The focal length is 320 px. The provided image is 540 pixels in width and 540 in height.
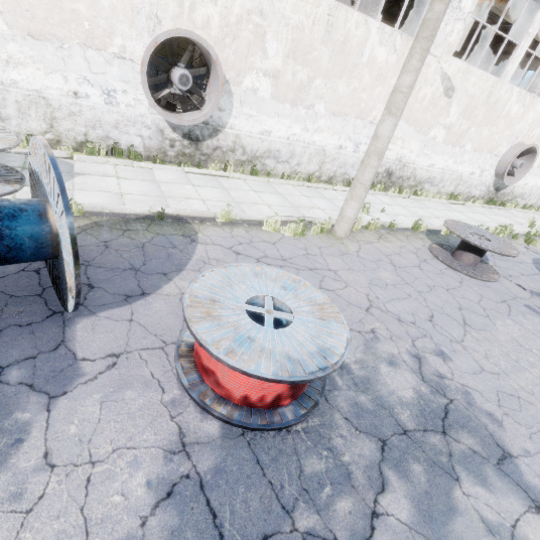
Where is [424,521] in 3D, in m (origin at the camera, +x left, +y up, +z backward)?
(-1.55, -2.53, -3.25)

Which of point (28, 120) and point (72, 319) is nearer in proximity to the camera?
point (72, 319)

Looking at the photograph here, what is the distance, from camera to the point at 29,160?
401 centimetres

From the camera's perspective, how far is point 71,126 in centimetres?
866

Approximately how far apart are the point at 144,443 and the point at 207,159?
9.45 metres

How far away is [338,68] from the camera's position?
11.0 meters

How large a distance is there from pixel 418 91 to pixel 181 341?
1361cm

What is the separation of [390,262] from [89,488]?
7722 millimetres

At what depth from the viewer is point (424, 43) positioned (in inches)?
268

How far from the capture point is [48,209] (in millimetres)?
3590

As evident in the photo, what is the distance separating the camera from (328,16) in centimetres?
994

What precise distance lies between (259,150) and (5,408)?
1031 centimetres

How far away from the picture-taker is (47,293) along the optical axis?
4368 mm

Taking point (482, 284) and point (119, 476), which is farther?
point (482, 284)

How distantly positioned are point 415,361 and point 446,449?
151 cm

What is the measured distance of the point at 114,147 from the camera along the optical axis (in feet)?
30.8

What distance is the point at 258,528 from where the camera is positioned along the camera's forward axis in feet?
9.16

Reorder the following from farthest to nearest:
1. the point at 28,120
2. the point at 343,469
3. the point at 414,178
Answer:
the point at 414,178 > the point at 28,120 > the point at 343,469

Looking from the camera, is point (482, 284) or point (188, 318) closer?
point (188, 318)

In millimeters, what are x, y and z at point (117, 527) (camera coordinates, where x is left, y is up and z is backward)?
(1233, -2074, -2519)

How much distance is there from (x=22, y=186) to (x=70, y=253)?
471 cm

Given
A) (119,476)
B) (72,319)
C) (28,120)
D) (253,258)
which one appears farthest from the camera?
(28,120)

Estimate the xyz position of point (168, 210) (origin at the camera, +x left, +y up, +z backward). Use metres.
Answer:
(2.31, 1.36, -7.29)
